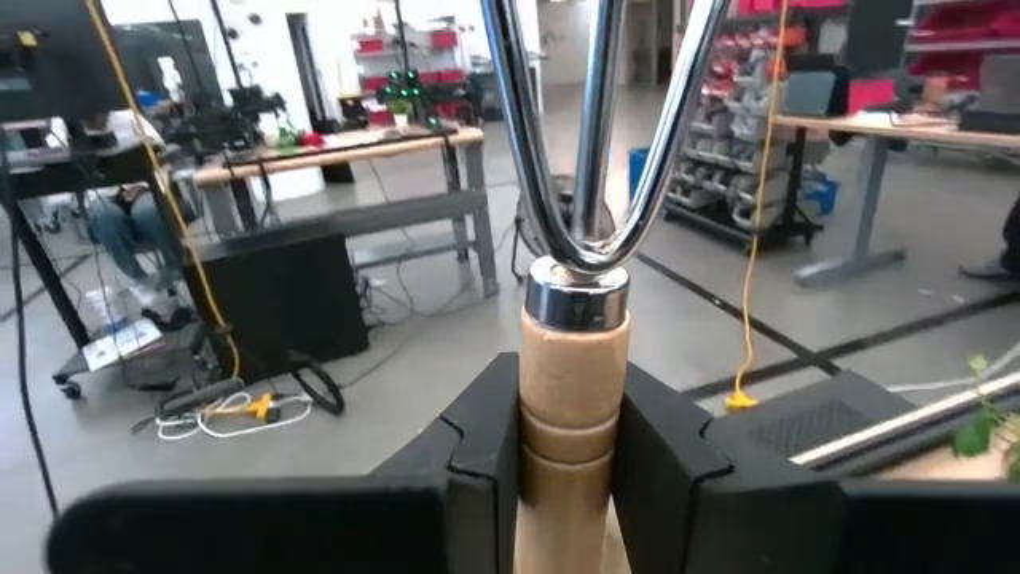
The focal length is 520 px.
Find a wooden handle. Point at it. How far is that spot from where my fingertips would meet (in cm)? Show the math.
Where the fingertips would meet: pixel (562, 382), depth ≈ 11.0 cm
Wooden handle: pixel (571, 361), depth ≈ 7.6 cm
Forward = object depth - fingertip depth = 7.6 - 11.0 = -3.4 cm
Right of the fingertips ≈ -0.2 cm
Down from the fingertips ≈ -0.9 cm
Total distance = √(forward² + right² + down²) = √((-3.4)² + (-0.2)² + (-0.9)²) = 3.5 cm
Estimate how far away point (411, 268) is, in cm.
320.6
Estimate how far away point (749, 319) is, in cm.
239.3
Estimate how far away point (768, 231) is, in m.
2.99
